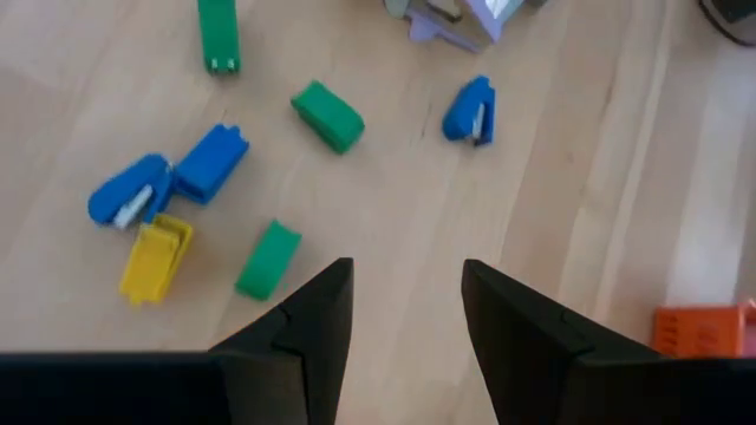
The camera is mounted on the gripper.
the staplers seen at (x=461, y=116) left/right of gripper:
Right.
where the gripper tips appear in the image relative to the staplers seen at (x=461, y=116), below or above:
Below.
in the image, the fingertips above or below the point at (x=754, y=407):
Above.
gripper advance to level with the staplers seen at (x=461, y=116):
13 centimetres.
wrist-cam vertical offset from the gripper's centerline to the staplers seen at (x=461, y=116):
Up by 3 centimetres.
